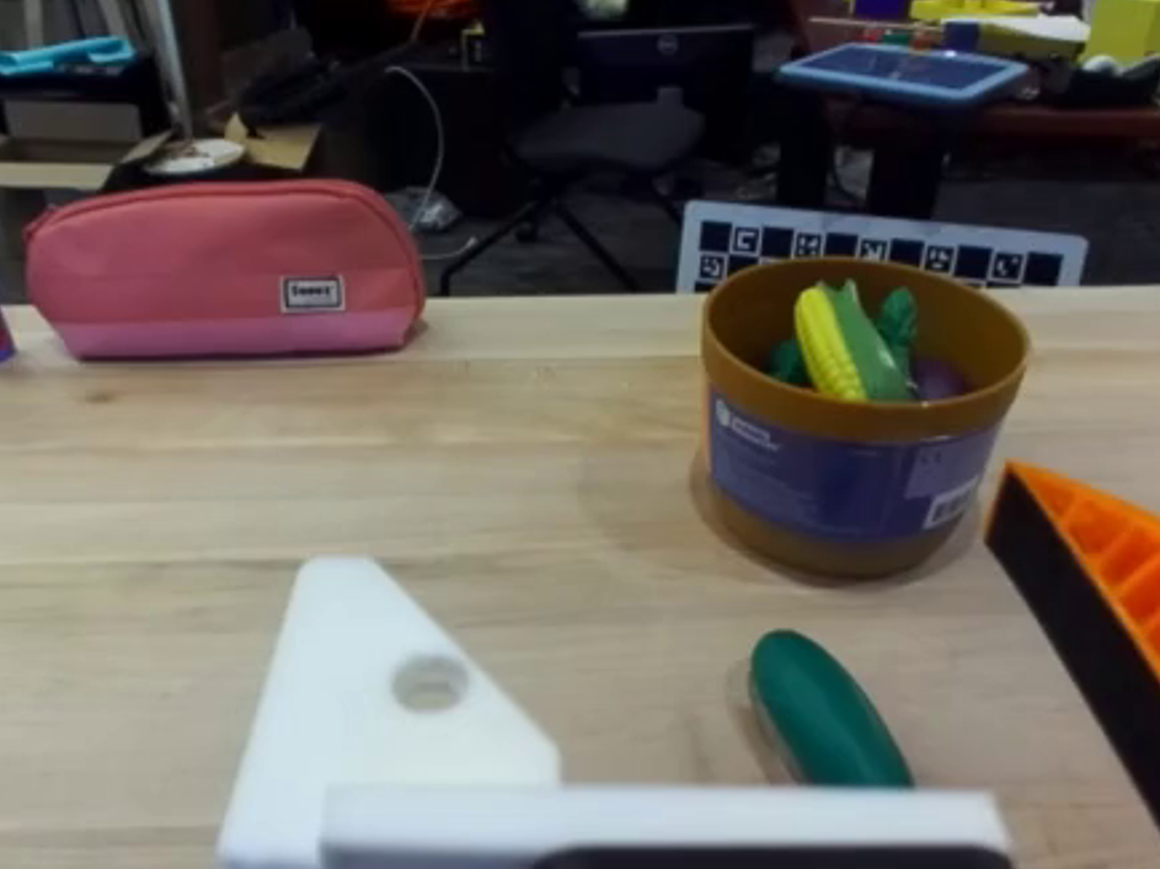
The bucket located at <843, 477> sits 0.393 m from the camera.
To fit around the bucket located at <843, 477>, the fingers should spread 0.119 m.
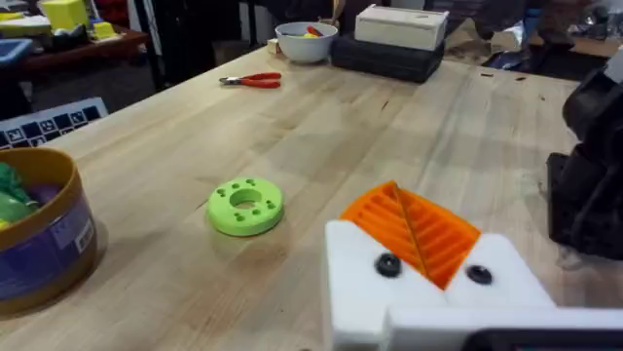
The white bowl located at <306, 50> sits 0.829 m from the camera.
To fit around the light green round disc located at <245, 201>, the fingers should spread 0.086 m.
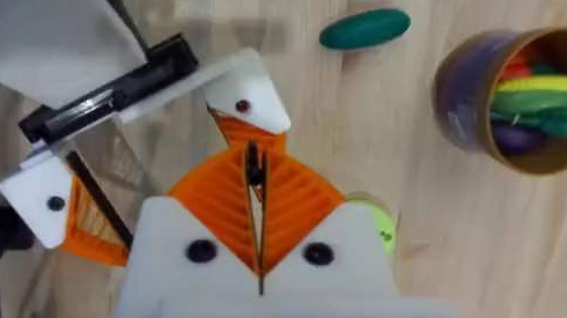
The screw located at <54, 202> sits 0.259 m from the camera.
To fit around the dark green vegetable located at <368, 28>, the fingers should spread 0.033 m.
